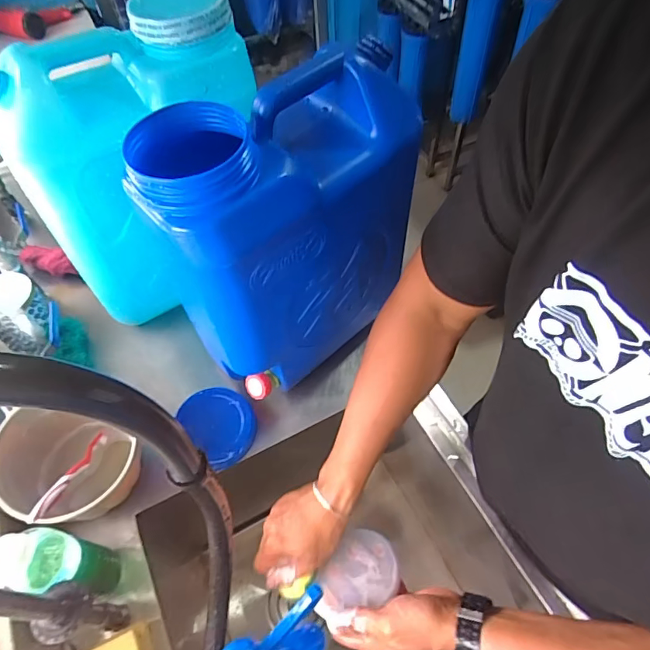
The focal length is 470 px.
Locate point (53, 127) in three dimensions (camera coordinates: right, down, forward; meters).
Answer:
(-0.305, -0.221, 0.525)

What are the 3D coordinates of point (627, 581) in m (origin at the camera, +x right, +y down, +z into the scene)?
(0.224, 0.189, 0.345)

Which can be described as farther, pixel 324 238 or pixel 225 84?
pixel 225 84

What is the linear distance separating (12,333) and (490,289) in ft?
2.266

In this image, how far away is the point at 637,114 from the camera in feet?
0.749

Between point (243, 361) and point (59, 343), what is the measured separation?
1.142 ft

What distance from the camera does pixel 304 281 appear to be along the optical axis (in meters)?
0.540

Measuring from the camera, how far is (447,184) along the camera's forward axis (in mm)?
2117

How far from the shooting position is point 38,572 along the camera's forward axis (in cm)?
47.4

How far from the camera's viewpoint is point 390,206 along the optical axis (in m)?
0.585

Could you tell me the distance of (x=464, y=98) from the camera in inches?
65.72

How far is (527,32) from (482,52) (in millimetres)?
394

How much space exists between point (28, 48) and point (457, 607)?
0.739 meters

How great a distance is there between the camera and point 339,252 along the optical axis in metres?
0.553

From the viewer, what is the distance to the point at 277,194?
44.8cm

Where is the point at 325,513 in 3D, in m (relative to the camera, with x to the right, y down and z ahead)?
(0.000, 0.210, 0.522)

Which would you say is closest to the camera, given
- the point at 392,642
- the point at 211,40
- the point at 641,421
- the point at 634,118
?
the point at 634,118

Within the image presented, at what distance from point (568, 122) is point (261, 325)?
1.248ft

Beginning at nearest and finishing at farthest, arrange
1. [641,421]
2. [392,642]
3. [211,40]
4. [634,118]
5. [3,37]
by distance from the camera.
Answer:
[634,118], [641,421], [392,642], [211,40], [3,37]

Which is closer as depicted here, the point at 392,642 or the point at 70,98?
the point at 392,642

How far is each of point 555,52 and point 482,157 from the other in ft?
0.262

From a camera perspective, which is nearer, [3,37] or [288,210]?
[288,210]

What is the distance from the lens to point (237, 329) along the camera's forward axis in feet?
1.762
